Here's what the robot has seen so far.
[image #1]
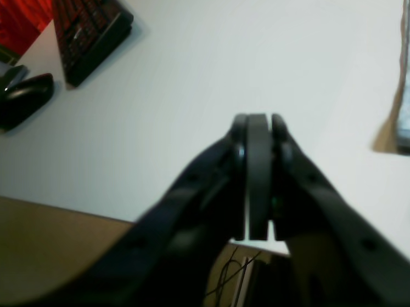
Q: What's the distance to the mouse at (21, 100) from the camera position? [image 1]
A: Seen from the camera, the mouse at (21, 100) lies at a depth of 45.6 cm.
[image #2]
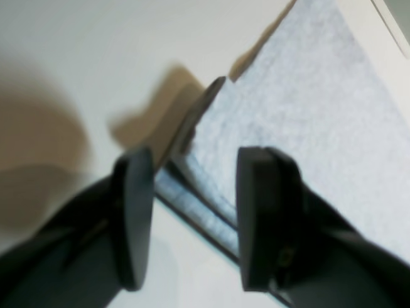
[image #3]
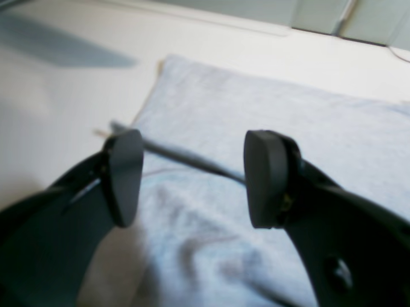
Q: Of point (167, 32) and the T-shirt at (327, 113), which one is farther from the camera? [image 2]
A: Comparing how far the T-shirt at (327, 113) and point (167, 32) are from the camera, the farther is the T-shirt at (327, 113).
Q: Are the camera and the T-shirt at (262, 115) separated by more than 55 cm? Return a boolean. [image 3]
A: False
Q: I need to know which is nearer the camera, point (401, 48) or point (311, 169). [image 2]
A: Comparing point (401, 48) with point (311, 169), the nearer to the camera is point (311, 169).
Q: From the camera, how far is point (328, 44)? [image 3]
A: Point (328, 44) has a depth from the camera of 49.9 cm.
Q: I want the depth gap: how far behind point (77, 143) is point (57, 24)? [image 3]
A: Along the optical axis, point (57, 24) is offset behind point (77, 143) by 15.3 cm.
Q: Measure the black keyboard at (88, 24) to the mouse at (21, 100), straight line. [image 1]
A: The black keyboard at (88, 24) and the mouse at (21, 100) are 14.0 cm apart.
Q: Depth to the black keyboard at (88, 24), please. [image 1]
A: From the lens, the black keyboard at (88, 24) is about 44.6 cm away.
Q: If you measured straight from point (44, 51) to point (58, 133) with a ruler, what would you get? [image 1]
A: The 3D distance between point (44, 51) and point (58, 133) comes to 29.7 cm.
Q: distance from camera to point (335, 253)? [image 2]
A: The distance between the camera and point (335, 253) comes out to 7.1 cm.
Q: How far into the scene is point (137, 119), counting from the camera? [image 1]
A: Point (137, 119) lies at roughly 29.9 cm from the camera.
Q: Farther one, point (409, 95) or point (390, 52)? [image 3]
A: As for point (409, 95) and point (390, 52), the farther away is point (390, 52).
